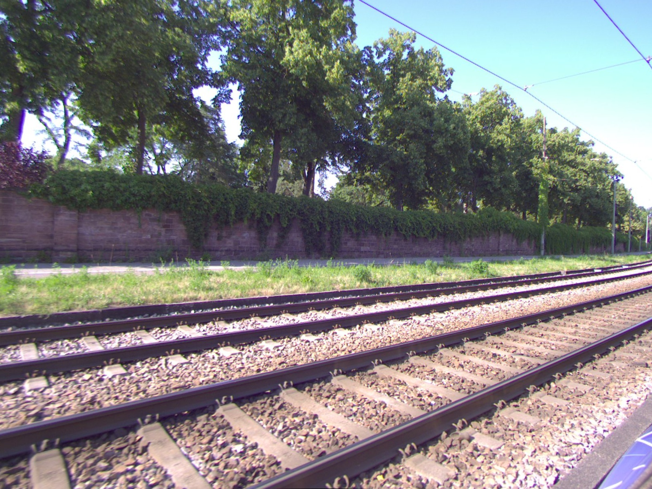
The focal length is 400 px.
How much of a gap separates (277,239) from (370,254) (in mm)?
6178

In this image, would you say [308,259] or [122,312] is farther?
[308,259]

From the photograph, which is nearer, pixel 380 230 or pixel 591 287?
pixel 591 287

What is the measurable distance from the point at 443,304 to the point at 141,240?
10533mm

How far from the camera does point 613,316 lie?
844 cm

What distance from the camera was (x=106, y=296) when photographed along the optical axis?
22.9 ft

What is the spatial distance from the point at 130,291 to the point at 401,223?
701 inches

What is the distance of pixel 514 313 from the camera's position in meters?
8.43

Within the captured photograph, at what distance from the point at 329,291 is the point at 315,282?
79 centimetres

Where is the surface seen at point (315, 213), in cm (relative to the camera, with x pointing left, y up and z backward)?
(49, 138, -1884)

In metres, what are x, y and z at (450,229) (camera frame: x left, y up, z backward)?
(-8.26, 0.96, -26.79)

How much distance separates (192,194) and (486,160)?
30.0 meters

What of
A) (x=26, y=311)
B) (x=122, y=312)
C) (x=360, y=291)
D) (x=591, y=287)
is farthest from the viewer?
(x=591, y=287)

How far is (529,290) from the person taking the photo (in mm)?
12505

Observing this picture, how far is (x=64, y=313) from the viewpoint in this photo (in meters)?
6.00

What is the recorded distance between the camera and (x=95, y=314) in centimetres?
626

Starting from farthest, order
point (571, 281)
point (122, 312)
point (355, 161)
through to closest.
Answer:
1. point (355, 161)
2. point (571, 281)
3. point (122, 312)

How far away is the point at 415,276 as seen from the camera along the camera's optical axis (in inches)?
487

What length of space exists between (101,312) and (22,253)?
7665 millimetres

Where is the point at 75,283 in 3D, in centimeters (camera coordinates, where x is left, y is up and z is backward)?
(469, -71, -758)

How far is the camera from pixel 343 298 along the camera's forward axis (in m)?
9.37

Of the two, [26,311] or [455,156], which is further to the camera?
[455,156]

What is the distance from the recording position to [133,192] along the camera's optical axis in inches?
531
